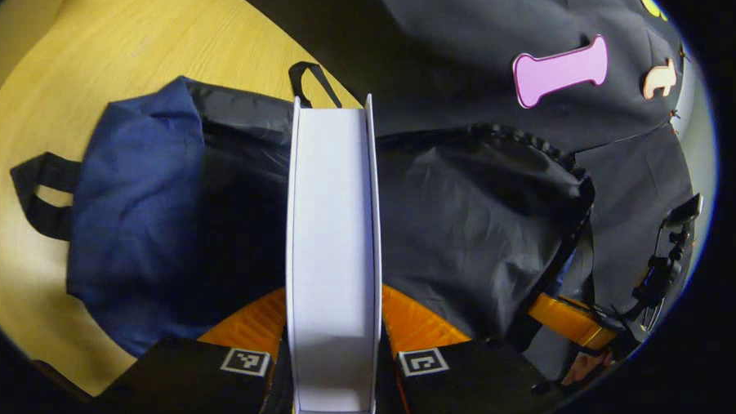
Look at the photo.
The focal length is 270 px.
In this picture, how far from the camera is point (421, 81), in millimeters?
Around 469 mm.
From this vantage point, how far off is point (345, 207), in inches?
Estimated at 4.5 in.
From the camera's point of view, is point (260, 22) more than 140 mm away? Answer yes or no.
yes
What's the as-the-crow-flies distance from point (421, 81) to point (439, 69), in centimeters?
Best guess: 5.6 cm.
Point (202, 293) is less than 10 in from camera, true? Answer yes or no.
yes
